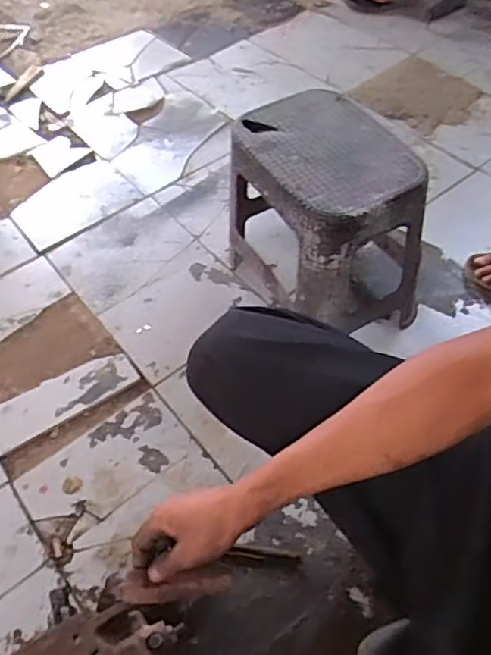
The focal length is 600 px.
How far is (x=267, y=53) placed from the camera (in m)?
1.539

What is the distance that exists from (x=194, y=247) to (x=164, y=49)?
0.779 metres

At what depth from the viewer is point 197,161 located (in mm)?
1312

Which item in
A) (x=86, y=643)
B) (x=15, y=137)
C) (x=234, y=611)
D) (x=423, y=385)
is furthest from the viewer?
(x=15, y=137)

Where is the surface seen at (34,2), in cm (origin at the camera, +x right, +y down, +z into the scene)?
(-65.7, -101.2, 182.7)

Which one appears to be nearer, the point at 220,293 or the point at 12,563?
the point at 12,563

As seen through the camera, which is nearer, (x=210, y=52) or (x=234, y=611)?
(x=234, y=611)

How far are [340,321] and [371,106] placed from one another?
2.366ft

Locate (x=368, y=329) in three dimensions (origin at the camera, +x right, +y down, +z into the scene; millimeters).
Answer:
(205, 3, 993)

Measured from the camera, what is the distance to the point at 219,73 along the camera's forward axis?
1.505 metres

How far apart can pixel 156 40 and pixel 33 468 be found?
4.082ft

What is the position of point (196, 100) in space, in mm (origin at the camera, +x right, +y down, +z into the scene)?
(-120, -556, 1444)

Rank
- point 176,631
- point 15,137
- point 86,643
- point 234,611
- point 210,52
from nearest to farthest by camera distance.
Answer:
1. point 86,643
2. point 176,631
3. point 234,611
4. point 15,137
5. point 210,52

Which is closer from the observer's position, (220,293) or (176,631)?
(176,631)

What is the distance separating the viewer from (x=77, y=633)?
577 millimetres

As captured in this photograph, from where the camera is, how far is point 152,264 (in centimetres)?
112.3

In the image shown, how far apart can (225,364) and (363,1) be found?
1.458 meters

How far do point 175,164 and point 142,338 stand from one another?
47.7 centimetres

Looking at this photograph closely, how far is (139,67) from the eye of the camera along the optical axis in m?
1.548

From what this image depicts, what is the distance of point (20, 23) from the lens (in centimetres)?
175.3

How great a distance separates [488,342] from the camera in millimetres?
456

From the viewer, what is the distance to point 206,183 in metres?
1.251

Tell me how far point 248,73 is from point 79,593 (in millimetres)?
1238
